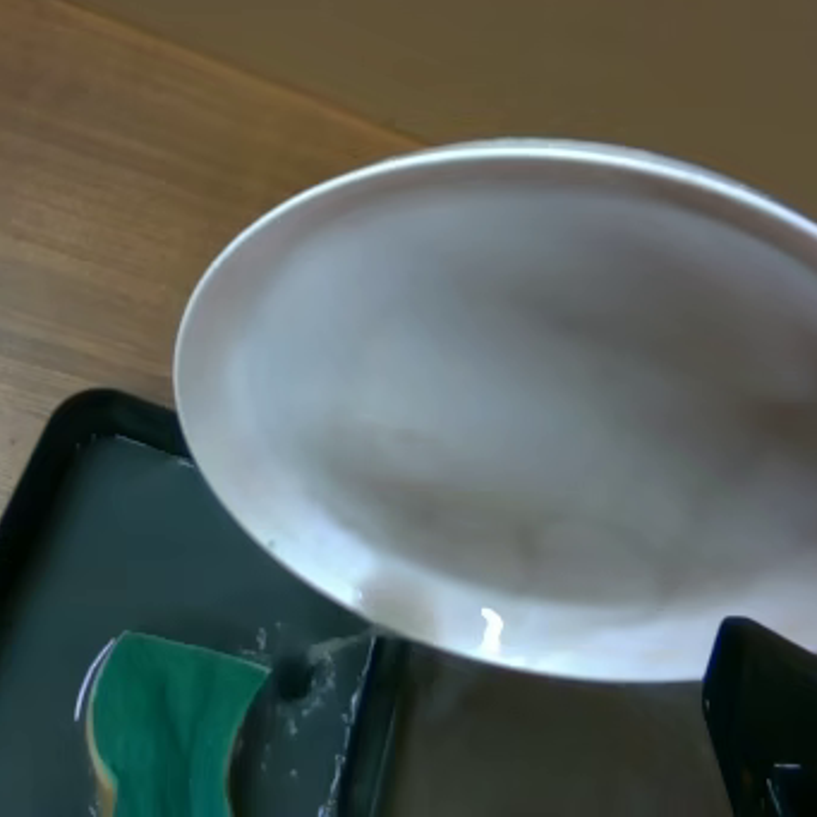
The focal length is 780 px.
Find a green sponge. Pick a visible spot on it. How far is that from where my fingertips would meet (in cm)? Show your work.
Where the fingertips would meet: pixel (311, 662), depth ≈ 9.5 cm
Green sponge: pixel (171, 693), depth ≈ 34.6 cm
Forward = object depth − fingertip depth = 34.6 − 9.5 = 25.1 cm
Right of the fingertips ≈ -6.5 cm
Down from the fingertips ≈ 10.3 cm
Straight-line distance = √(forward² + right² + down²) = √(25.1² + (-6.5)² + 10.3²) = 27.9 cm
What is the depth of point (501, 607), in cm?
25.0
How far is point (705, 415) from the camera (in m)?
0.19
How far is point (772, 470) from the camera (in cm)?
19.3
